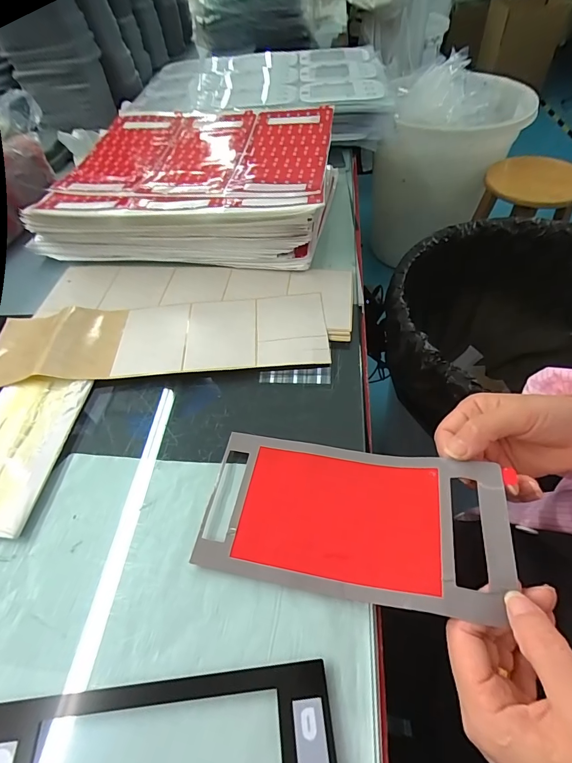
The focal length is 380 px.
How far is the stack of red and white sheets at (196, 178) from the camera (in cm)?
48.6
